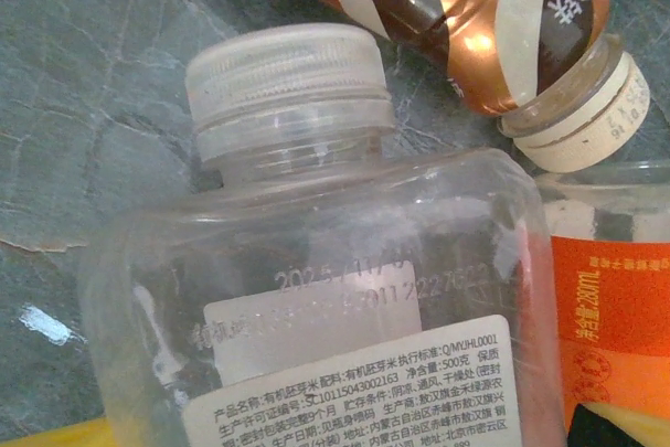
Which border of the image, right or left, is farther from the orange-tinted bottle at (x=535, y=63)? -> Left
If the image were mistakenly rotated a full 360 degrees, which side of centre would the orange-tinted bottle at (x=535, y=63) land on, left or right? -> Right
